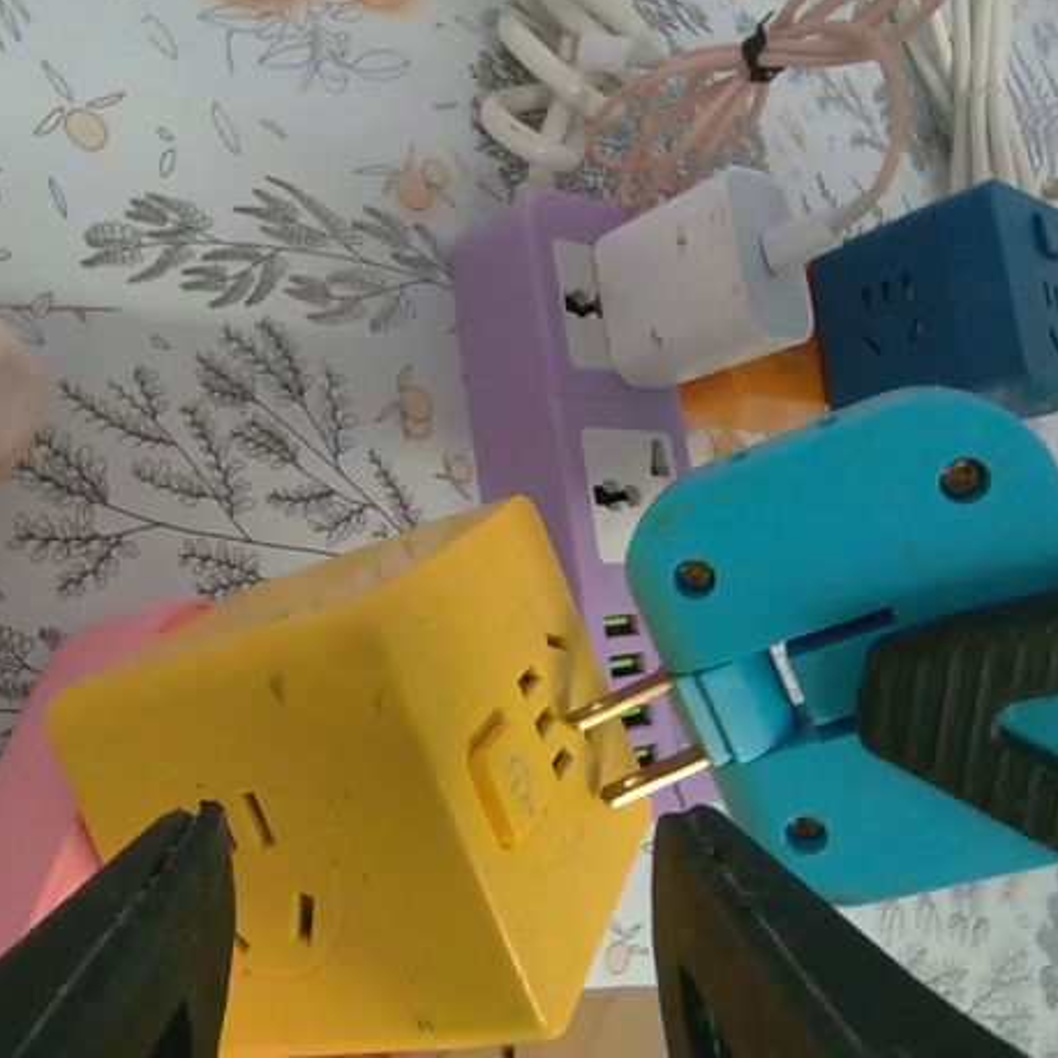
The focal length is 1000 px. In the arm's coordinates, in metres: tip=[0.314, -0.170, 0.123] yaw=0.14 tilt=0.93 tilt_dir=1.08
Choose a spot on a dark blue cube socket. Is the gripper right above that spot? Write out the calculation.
Dark blue cube socket: pixel (952, 294)
Going straight down, the gripper lands at: (272, 844)
Offset right in the image ≈ 0.214 m
Offset up in the image ≈ 0.137 m
Image right, in the arm's axes = (cos(yaw), sin(yaw)) = (cos(0.14), sin(0.14)) = (0.990, 0.140)
Image up, in the arm's axes = (-sin(yaw), cos(yaw)) = (-0.140, 0.990)
Move = offset right × image right + offset up × image up = 0.214 × (0.990, 0.140) + 0.137 × (-0.140, 0.990) = (0.193, 0.166) m
New position = tip + move = (0.314, -0.170) + (0.193, 0.166) = (0.507, -0.004) m
Length of the move = √(0.193² + 0.166²) = 0.255 m
Lined up (within 0.02 m)? 0.255 ≥ 0.02, so no
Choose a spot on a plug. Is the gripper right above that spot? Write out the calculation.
Plug: pixel (708, 308)
Going straight down, the gripper lands at: (272, 844)
Offset right in the image ≈ 0.121 m
Offset up in the image ≈ 0.112 m
Image right, in the arm's axes = (cos(yaw), sin(yaw)) = (cos(0.14), sin(0.14)) = (0.990, 0.140)
Image up, in the arm's axes = (-sin(yaw), cos(yaw)) = (-0.140, 0.990)
Move = offset right × image right + offset up × image up = 0.121 × (0.990, 0.140) + 0.112 × (-0.140, 0.990) = (0.104, 0.128) m
New position = tip + move = (0.314, -0.170) + (0.104, 0.128) = (0.418, -0.042) m
Length of the move = √(0.104² + 0.128²) = 0.165 m
Lined up (within 0.02 m)? 0.165 ≥ 0.02, so no
